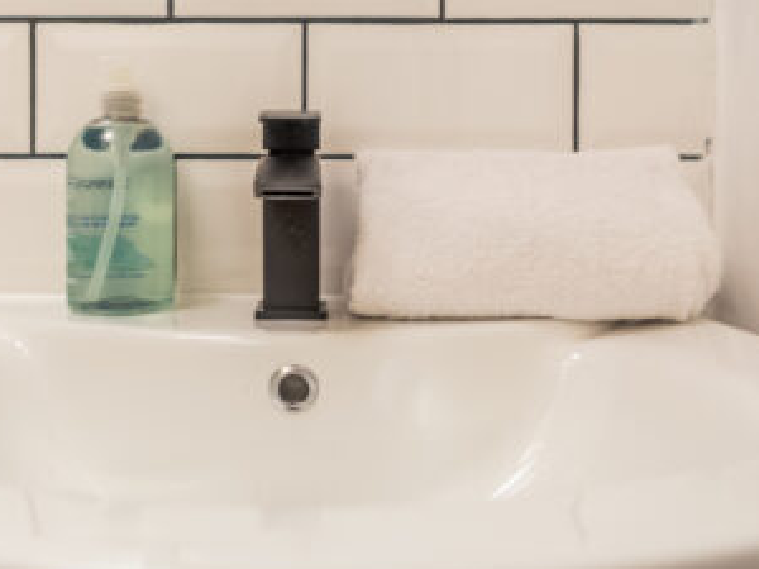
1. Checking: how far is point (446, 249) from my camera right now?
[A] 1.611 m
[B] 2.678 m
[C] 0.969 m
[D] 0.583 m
[C] 0.969 m
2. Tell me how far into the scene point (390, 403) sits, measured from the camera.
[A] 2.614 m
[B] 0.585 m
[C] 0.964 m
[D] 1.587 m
[C] 0.964 m
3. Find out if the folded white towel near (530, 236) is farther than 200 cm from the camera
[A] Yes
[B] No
[B] No
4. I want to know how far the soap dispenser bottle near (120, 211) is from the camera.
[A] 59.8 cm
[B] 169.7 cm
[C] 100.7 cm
[C] 100.7 cm
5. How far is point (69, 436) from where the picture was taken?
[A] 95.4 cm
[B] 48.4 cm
[A] 95.4 cm
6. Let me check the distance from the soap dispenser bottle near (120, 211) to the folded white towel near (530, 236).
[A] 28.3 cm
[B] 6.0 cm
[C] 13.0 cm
[A] 28.3 cm
